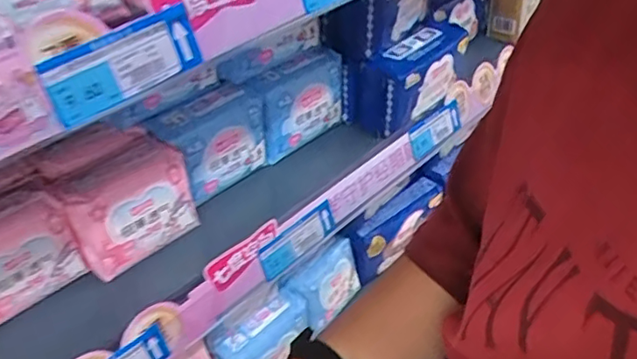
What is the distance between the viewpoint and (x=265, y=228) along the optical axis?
1.755 ft

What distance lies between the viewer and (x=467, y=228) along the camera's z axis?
459 mm

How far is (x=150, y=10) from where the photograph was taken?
0.352m

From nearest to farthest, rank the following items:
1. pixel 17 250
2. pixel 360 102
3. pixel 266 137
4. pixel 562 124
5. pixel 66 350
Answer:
pixel 562 124 < pixel 17 250 < pixel 66 350 < pixel 266 137 < pixel 360 102

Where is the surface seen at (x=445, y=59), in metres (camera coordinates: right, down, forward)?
(0.145, -0.136, 0.654)

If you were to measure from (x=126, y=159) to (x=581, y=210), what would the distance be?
0.381 metres

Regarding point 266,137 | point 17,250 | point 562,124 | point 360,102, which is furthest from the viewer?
point 360,102

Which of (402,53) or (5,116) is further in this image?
(402,53)

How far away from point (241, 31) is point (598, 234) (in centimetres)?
25.9

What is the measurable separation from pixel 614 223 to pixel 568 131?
6.8 cm

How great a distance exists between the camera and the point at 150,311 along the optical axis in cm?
46.9

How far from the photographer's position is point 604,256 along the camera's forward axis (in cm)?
22.1

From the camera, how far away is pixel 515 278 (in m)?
0.278

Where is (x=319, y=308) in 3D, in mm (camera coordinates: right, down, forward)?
(2, 161, 715)

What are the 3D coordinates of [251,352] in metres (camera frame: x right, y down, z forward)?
(-0.075, 0.193, 0.640)

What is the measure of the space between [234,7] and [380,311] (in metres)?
0.250

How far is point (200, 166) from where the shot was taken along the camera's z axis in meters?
0.549

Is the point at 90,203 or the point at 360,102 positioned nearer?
the point at 90,203

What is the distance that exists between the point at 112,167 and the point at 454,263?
29.9 cm

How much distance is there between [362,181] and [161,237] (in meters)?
0.221

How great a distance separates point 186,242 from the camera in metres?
0.579

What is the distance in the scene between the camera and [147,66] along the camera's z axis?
34.9cm

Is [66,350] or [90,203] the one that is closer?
[90,203]
